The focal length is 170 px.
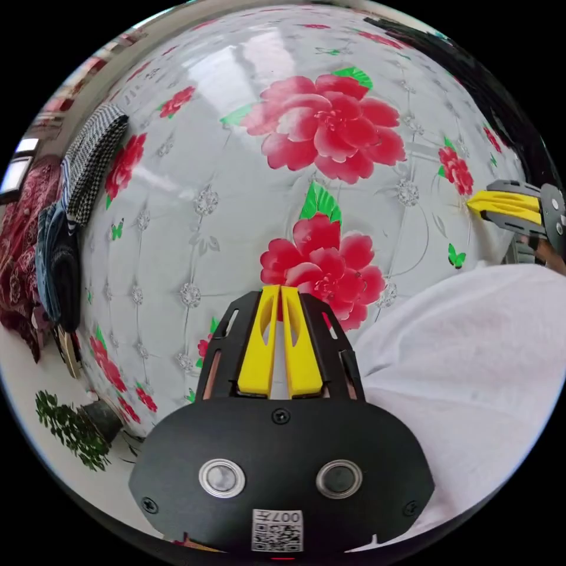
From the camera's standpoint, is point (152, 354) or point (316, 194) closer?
point (316, 194)

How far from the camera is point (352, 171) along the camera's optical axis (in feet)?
0.472

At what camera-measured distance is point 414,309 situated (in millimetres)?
163

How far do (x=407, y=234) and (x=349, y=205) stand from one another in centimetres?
7.5

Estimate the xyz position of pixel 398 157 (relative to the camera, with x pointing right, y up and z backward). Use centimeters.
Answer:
(13.6, 15.5, -13.1)

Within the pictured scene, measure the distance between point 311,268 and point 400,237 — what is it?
4.27 inches

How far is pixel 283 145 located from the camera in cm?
14.5

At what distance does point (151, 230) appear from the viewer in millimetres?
182

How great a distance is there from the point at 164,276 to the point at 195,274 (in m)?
0.056

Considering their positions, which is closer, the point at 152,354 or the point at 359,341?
the point at 359,341

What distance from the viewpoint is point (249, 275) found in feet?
0.587

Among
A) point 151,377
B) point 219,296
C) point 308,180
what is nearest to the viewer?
point 308,180

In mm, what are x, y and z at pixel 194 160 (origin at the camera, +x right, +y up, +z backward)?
(-117, 165, -158)

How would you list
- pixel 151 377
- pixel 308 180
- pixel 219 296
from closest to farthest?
pixel 308 180 < pixel 219 296 < pixel 151 377

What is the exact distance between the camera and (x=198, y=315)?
196mm

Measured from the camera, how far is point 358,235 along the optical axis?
15.8 cm

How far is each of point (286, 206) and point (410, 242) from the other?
0.145 meters

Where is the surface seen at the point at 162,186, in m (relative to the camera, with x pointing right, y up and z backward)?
(-0.173, 0.143, -0.168)

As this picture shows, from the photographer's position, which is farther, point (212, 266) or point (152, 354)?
point (152, 354)

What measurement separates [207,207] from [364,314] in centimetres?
21.8

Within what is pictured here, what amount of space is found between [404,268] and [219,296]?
0.219m

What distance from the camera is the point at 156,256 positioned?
0.188 metres

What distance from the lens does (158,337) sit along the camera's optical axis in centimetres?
21.4
